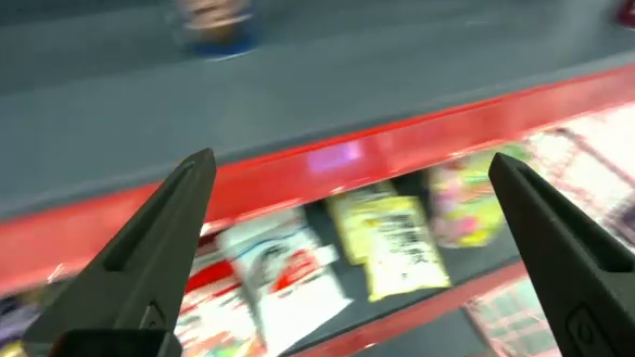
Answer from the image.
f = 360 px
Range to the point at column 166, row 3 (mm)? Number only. 422
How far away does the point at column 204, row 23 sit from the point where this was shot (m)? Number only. 0.309
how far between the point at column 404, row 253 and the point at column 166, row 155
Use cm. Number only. 48.0
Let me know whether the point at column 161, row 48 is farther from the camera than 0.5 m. No
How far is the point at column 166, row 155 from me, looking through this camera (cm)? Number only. 23.3
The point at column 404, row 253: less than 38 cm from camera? No
